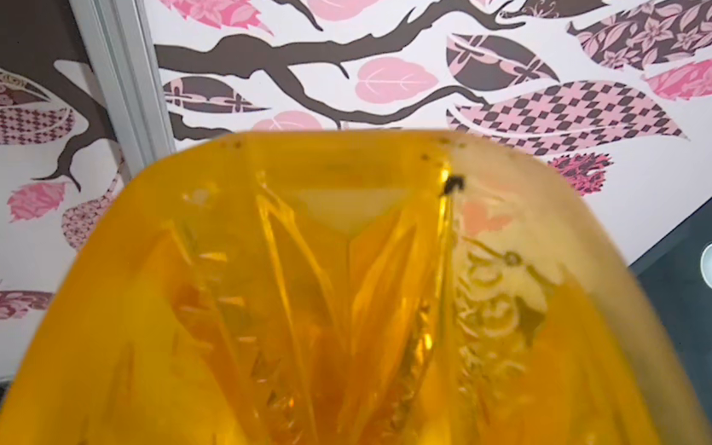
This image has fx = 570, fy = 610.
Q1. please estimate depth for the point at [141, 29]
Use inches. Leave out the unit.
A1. 11.5

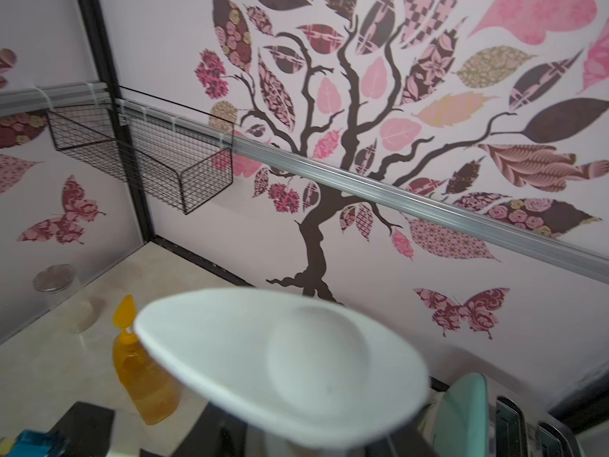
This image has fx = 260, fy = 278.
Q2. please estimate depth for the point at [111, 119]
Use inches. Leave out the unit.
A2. 25.4

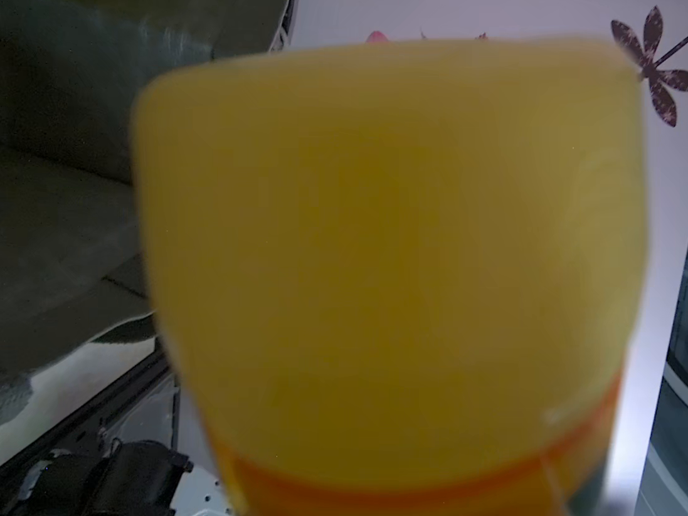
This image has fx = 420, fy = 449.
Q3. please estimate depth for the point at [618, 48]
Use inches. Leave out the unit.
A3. 25.8

